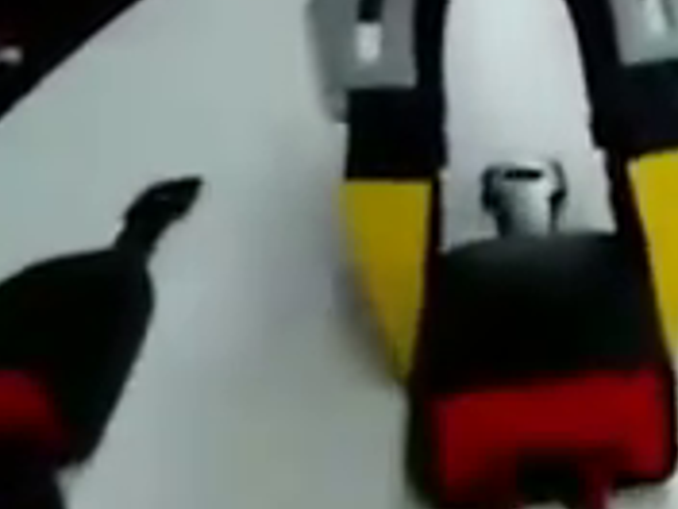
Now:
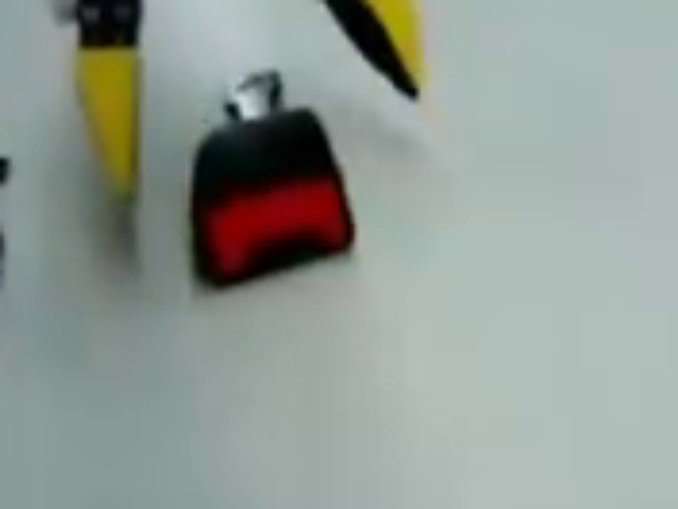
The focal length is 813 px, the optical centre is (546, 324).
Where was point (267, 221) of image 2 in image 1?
[508, 416]
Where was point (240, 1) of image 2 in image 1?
[526, 43]
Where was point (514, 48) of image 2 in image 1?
out of view
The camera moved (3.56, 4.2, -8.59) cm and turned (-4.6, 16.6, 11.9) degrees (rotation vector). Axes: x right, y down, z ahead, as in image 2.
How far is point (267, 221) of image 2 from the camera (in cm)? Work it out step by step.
In image 1: (508, 416)
Lens distortion: too large to triangulate
Depth by eye ≈ 23.3 cm
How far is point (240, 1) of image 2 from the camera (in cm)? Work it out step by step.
In image 1: (526, 43)
Lens distortion: too large to triangulate
Depth by eye ≈ 47.1 cm
